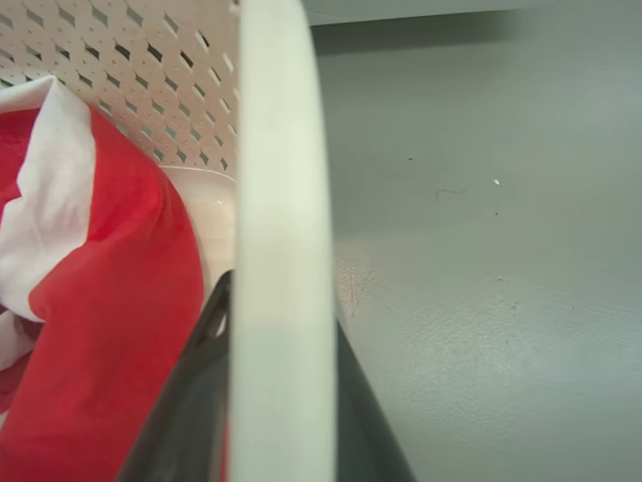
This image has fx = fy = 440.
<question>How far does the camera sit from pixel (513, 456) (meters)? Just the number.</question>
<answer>0.19</answer>
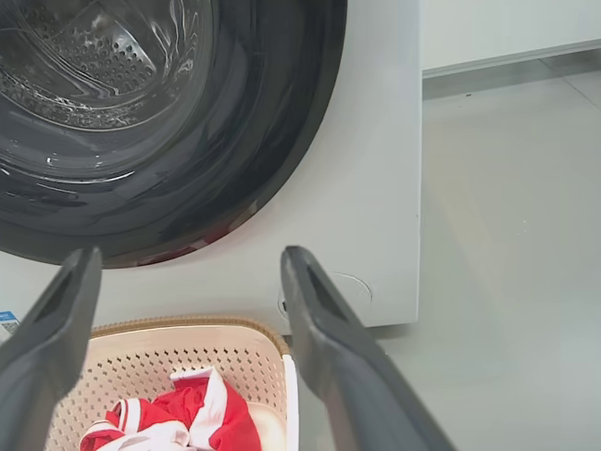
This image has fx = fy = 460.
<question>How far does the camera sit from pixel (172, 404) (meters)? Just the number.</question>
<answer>0.50</answer>
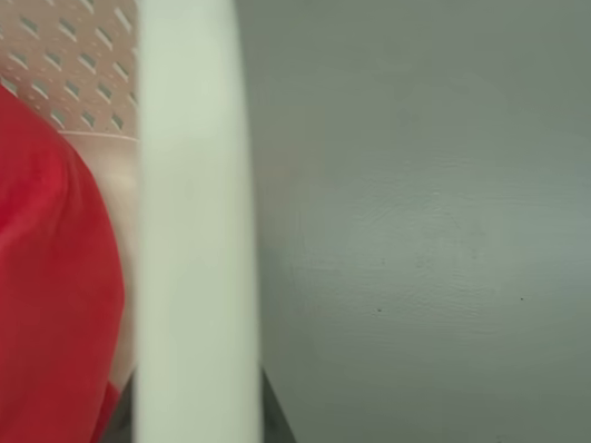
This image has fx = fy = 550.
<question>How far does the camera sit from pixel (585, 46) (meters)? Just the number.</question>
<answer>0.35</answer>
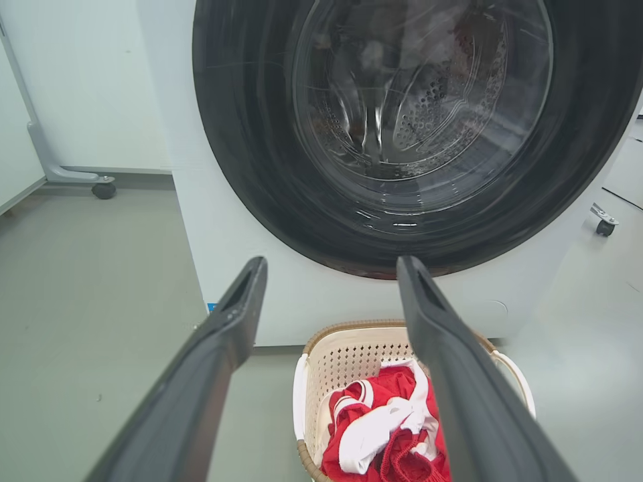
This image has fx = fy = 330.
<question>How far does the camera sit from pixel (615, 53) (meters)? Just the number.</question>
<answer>0.33</answer>
